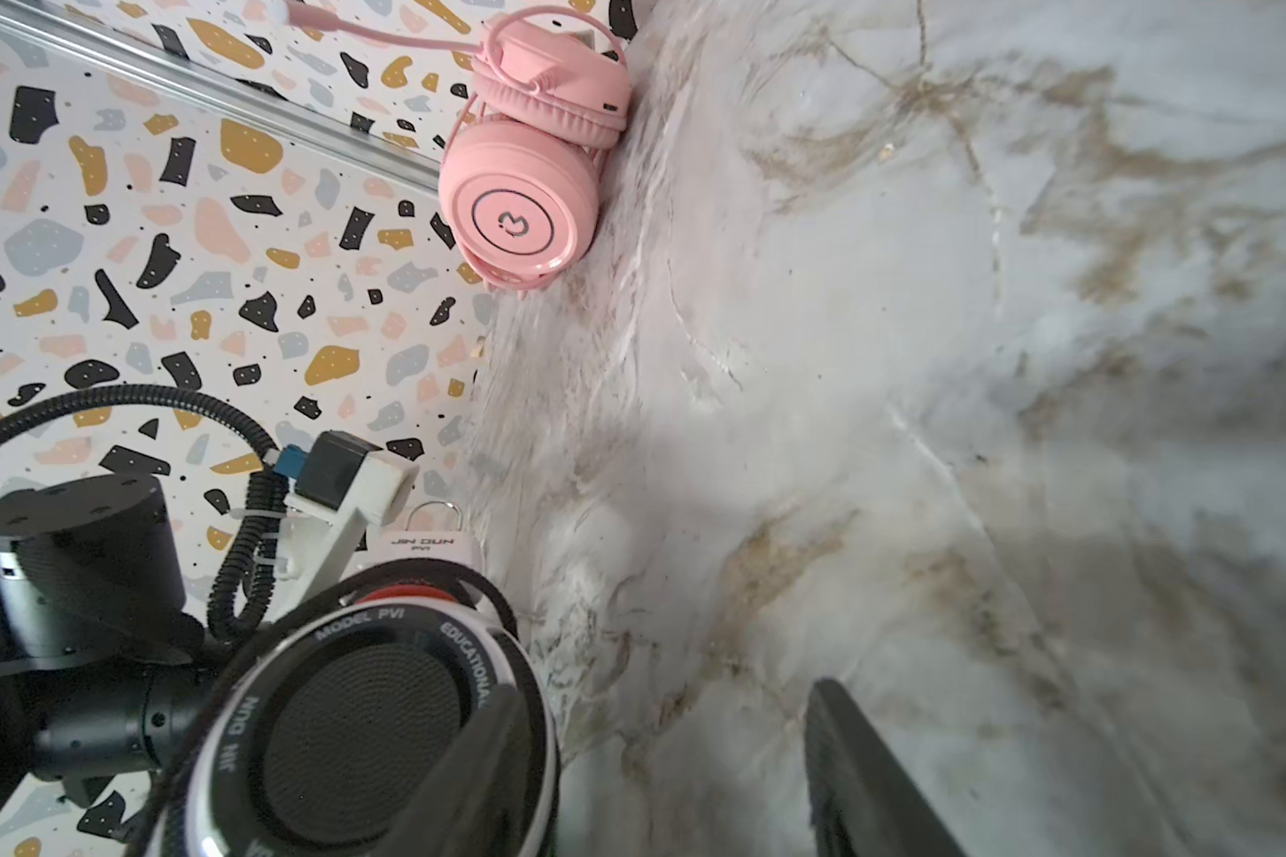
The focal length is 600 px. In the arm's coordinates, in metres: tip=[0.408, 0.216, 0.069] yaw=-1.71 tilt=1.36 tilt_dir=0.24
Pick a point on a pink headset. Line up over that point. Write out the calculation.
Pink headset: pixel (528, 158)
Where the gripper would land: (891, 739)
Gap right in the image ≈ -0.117 m
Gap up in the image ≈ 0.285 m
Image right, in the arm's axes = (cos(yaw), sin(yaw)) = (cos(-1.71), sin(-1.71)) = (-0.139, -0.990)
Image up, in the arm's axes = (-sin(yaw), cos(yaw)) = (0.990, -0.139)
Move = gap right · image right + gap up · image up = -0.117 · (-0.139, -0.990) + 0.285 · (0.990, -0.139) = (0.298, 0.076) m
New position = tip + move = (0.408, 0.216) + (0.298, 0.076) = (0.706, 0.292) m
Distance to move = √(0.298² + 0.076²) = 0.308 m
Lined up to begin with (within 0.02 m)? 0.308 ≥ 0.02, so no
